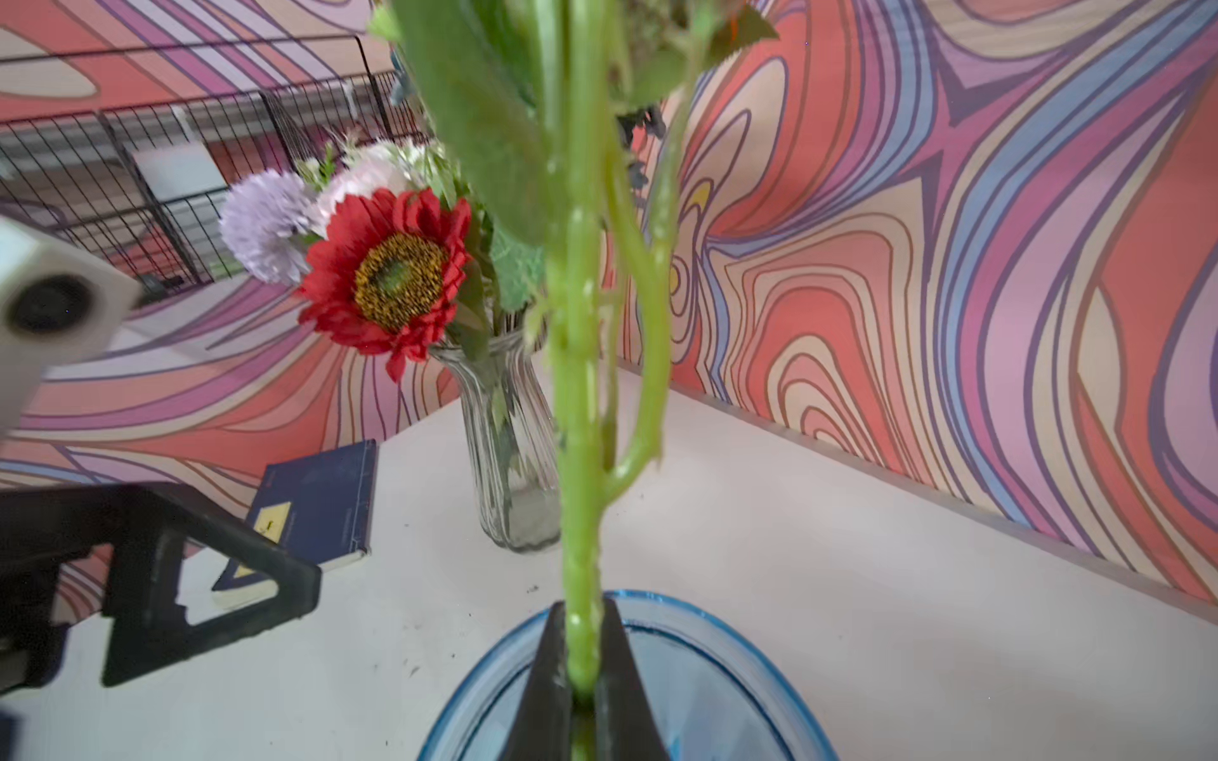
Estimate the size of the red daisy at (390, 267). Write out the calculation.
True size ≈ 8.5 cm
Endpoints: (343, 345), (435, 196)
Size in pixels = √((435 - 343)² + (345 - 196)²) = 175 px
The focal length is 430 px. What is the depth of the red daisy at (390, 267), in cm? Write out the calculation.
Distance = focal length · true size / size in pixels = 430 · 8.5 / 175 = 20.9 cm
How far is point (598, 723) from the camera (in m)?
0.063
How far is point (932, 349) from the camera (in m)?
0.383
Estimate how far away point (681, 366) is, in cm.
61.7
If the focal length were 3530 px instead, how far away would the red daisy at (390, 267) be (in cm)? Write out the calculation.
Distance = focal length · true size / size in pixels = 3530 · 8.5 / 175 = 171.5 cm
